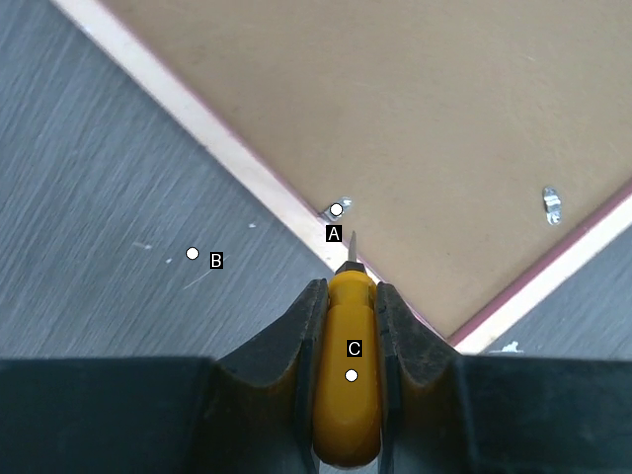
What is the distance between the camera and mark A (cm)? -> roughly 25.1 cm
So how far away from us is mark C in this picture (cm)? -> roughly 9.4 cm
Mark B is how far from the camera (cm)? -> roughly 26.8 cm
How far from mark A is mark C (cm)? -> roughly 16.4 cm
